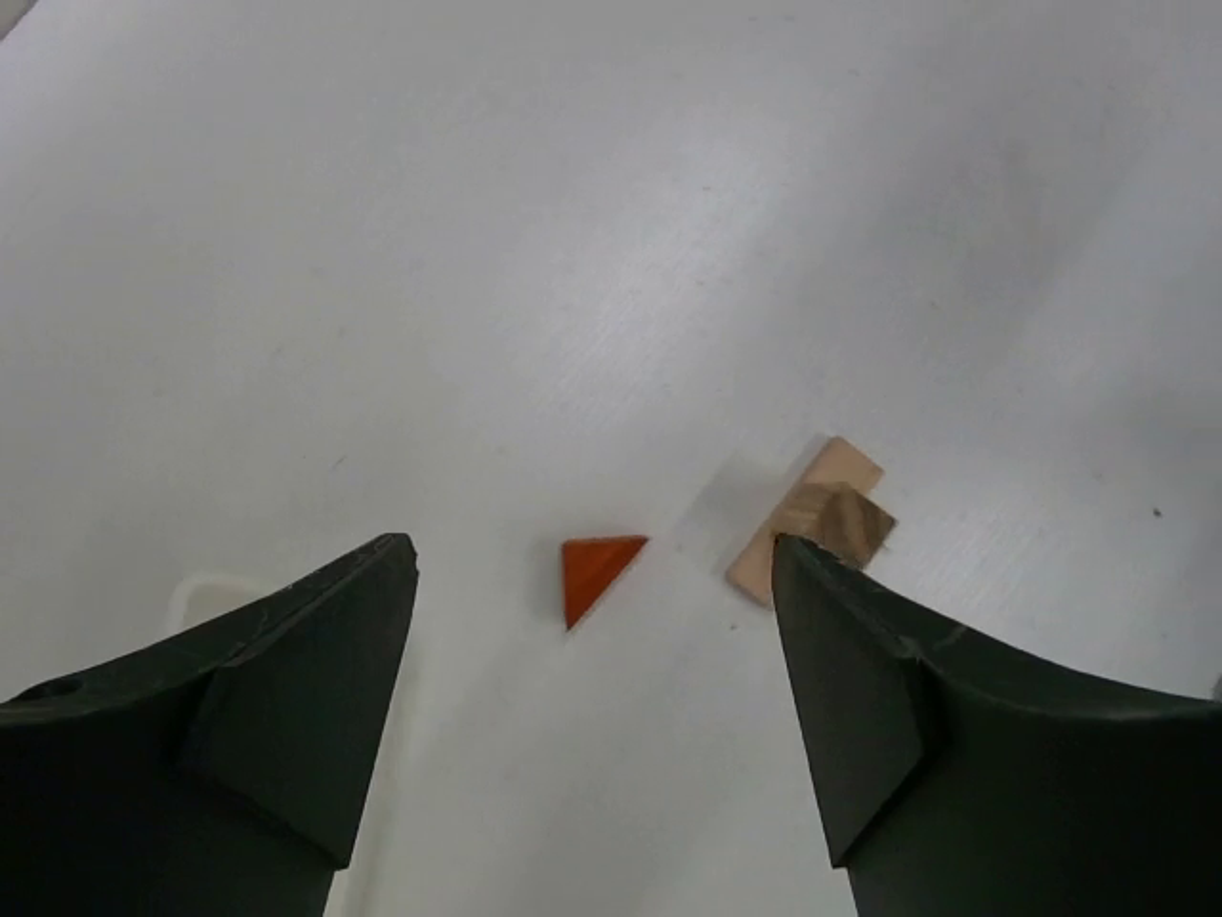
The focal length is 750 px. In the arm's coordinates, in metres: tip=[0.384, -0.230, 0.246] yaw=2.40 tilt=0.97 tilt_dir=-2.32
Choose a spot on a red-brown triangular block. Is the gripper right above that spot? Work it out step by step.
Red-brown triangular block: pixel (592, 562)
Where the gripper would land: (601, 539)
Offset right in the picture ~ -0.005 m
Offset up in the picture ~ -0.011 m
Picture right, in the arm's axes = (cos(yaw), sin(yaw)) = (cos(2.40), sin(2.40)) = (-0.737, 0.675)
Picture up, in the arm's axes = (-sin(yaw), cos(yaw)) = (-0.675, -0.737)
Move = offset right * picture right + offset up * picture up = -0.005 * (-0.737, 0.675) + (-0.011) * (-0.675, -0.737) = (0.011, 0.005) m
Target = tip + move = (0.384, -0.230) + (0.011, 0.005) = (0.395, -0.225) m
Length of the move = sqrt(0.011**2 + 0.005**2) = 0.012 m
Lined up (within 0.02 m)? 0.012 < 0.02, so yes
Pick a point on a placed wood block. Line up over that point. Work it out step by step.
Placed wood block: pixel (842, 463)
Where the gripper would land: (601, 539)
Offset right in the picture ~ 0.120 m
Offset up in the picture ~ 0.037 m
Picture right, in the arm's axes = (cos(yaw), sin(yaw)) = (cos(2.40), sin(2.40)) = (-0.737, 0.675)
Picture up, in the arm's axes = (-sin(yaw), cos(yaw)) = (-0.675, -0.737)
Move = offset right * picture right + offset up * picture up = 0.120 * (-0.737, 0.675) + 0.037 * (-0.675, -0.737) = (-0.113, 0.054) m
Target = tip + move = (0.384, -0.230) + (-0.113, 0.054) = (0.271, -0.176) m
Length of the move = sqrt((-0.113)**2 + 0.054**2) = 0.125 m
Lined up before moving (within 0.02 m)? 0.125 >= 0.02, so no
